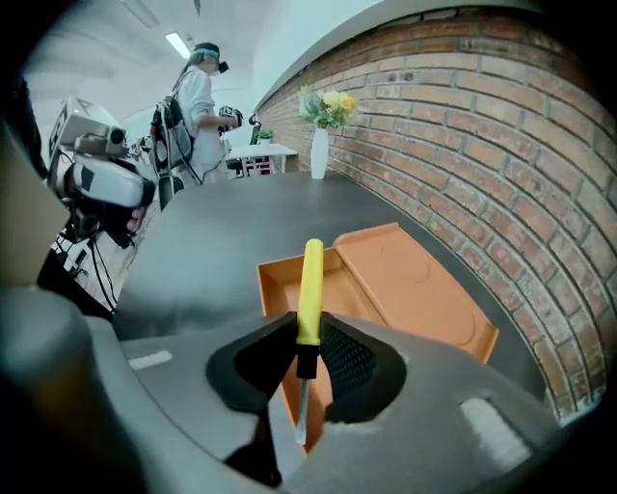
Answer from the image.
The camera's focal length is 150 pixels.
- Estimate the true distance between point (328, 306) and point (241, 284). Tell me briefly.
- 0.146 m or so.
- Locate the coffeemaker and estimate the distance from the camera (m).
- The camera can't see the coffeemaker from here.
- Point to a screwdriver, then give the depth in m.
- (309, 299), 0.118 m
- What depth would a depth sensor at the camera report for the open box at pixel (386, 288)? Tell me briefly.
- It's 0.164 m away.
